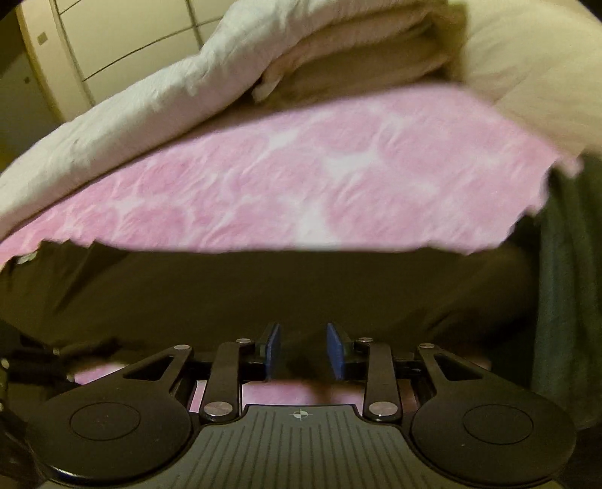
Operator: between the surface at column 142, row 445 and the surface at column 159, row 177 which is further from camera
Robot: surface at column 159, row 177
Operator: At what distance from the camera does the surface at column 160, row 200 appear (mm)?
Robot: 321
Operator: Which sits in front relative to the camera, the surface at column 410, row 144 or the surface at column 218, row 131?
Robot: surface at column 410, row 144
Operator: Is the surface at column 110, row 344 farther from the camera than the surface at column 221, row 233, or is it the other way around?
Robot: surface at column 221, row 233
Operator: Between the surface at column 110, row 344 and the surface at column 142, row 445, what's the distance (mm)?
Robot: 214
